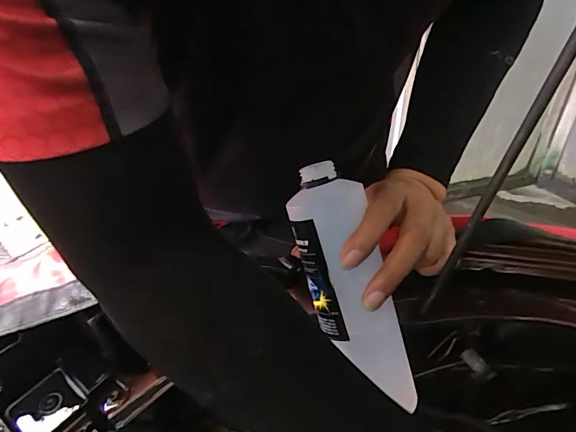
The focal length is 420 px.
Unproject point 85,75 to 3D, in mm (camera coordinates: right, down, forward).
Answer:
(-85, -59, 177)

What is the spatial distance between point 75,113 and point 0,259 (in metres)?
1.78

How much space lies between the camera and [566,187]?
1729 millimetres

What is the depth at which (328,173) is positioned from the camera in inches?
12.47

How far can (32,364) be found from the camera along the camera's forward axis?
1.457 ft

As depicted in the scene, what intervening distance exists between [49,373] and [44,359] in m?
0.02

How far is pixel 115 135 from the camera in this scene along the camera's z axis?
0.19 m

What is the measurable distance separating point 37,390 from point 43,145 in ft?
1.21

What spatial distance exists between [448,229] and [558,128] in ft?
5.48

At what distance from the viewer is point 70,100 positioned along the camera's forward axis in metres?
0.18

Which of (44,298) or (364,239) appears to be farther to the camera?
(44,298)

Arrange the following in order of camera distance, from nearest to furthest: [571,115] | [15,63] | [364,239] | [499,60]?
[15,63] → [364,239] → [499,60] → [571,115]

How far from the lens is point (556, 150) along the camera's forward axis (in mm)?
1710

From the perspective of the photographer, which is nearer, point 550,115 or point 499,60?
point 499,60

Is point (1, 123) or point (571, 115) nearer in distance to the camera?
point (1, 123)

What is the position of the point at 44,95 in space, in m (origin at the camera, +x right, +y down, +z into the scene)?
(-0.101, -0.050, 0.175)

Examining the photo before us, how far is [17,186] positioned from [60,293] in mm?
253

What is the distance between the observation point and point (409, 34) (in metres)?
0.33

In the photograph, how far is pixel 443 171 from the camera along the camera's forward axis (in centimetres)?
42.9

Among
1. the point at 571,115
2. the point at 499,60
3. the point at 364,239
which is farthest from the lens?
the point at 571,115

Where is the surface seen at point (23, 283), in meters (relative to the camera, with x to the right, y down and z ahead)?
(-0.284, 0.072, 0.451)

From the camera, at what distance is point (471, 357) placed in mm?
438

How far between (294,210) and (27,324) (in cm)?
30.1
